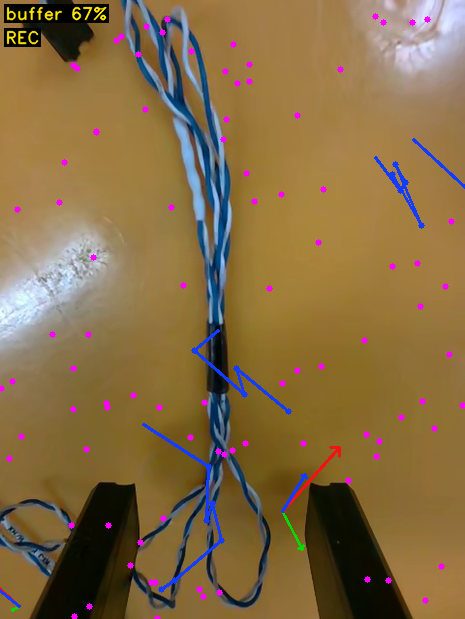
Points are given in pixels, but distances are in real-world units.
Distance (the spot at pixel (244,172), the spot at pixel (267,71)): 22 millimeters
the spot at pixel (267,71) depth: 84 millimeters
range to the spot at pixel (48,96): 89 millimeters
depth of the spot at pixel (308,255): 95 millimeters
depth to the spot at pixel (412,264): 93 millimeters
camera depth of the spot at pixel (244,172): 90 millimeters
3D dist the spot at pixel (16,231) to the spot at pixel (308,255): 75 millimeters
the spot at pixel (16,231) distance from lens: 98 millimeters
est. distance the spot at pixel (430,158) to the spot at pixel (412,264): 25 millimeters
